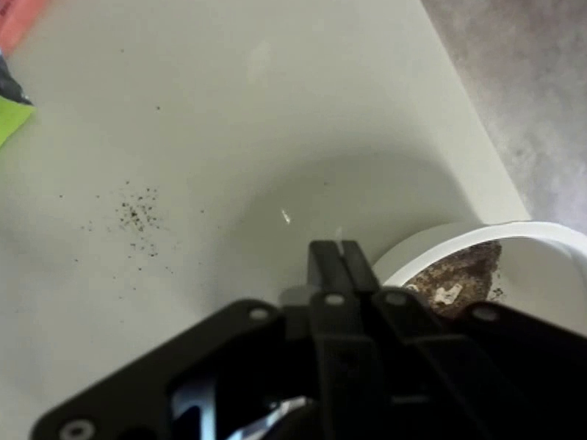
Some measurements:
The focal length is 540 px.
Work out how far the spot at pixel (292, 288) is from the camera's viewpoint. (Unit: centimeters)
Around 30.1 centimeters.
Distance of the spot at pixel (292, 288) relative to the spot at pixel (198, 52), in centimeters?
Estimated: 13.7 centimeters.
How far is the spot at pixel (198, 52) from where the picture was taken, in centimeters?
Maybe 23.3 centimeters.
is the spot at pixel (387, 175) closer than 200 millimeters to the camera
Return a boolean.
false
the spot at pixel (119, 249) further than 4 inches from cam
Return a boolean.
true
